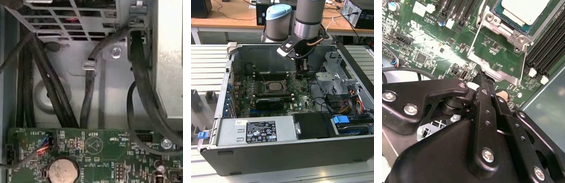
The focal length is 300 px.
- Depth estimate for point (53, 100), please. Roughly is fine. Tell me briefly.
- I'd estimate 0.22 m.
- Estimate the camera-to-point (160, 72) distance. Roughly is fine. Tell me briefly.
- Looks like 0.13 m.
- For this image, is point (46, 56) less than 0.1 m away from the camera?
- nope
